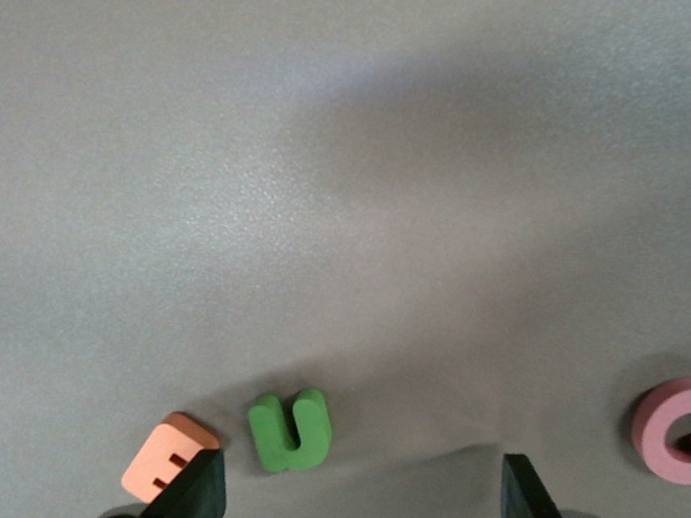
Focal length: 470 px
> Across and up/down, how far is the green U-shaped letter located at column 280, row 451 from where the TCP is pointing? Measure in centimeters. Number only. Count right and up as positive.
(-2.5, +1.5)
